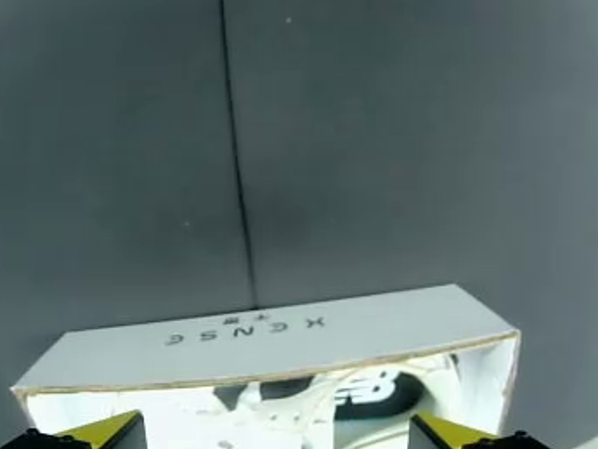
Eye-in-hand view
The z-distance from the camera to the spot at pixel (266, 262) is 11.6in.
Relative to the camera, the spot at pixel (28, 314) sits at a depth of 11.2in.
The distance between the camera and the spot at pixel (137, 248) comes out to 11.2in.
